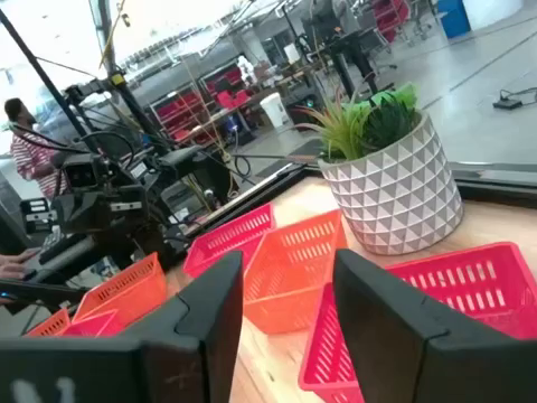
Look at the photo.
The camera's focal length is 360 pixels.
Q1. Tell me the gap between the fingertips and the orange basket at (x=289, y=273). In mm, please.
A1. Estimated at 381mm.

